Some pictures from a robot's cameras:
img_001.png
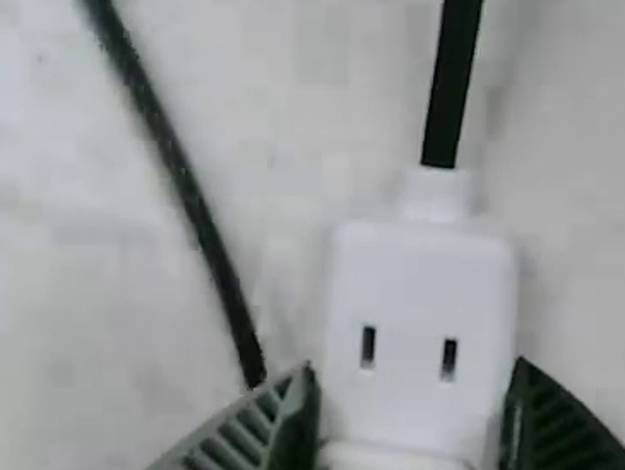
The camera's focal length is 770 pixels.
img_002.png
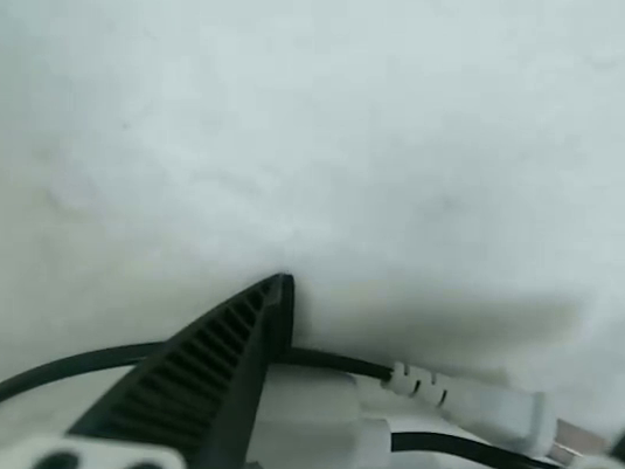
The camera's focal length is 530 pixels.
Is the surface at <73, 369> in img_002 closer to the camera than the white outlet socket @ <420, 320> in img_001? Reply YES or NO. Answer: NO
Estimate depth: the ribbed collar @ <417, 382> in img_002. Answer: 5.6in
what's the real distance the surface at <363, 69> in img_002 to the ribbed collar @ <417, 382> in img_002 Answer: 3.3in
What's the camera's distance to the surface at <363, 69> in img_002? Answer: 4.2in
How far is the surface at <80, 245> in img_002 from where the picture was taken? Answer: 4.9in
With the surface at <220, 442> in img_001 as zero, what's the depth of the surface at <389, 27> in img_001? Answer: 0.9in
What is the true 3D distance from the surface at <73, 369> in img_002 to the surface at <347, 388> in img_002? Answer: 2.8in
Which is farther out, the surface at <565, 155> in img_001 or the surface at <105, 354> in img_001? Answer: The surface at <105, 354> in img_001
